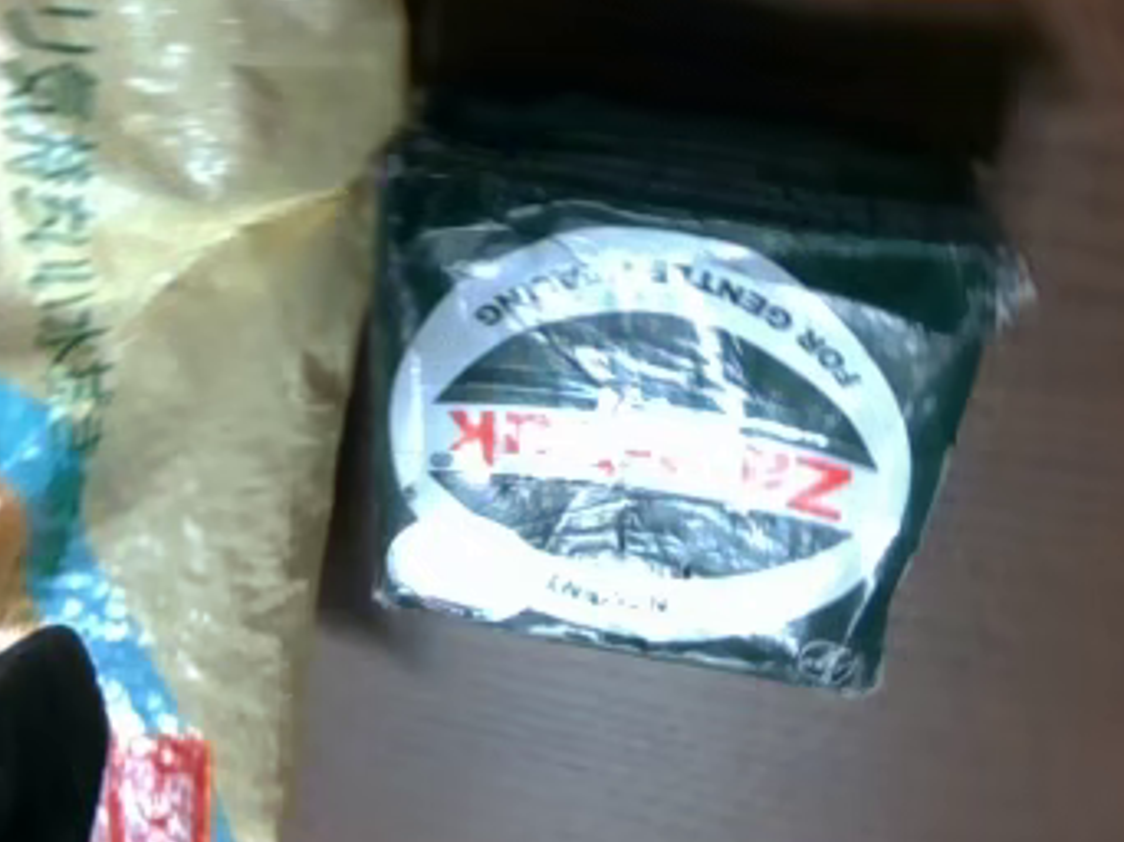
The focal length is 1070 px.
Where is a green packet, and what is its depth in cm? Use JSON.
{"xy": [698, 300], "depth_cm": 10.4}
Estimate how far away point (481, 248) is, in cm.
10.6
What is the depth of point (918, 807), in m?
0.171
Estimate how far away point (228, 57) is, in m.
0.099
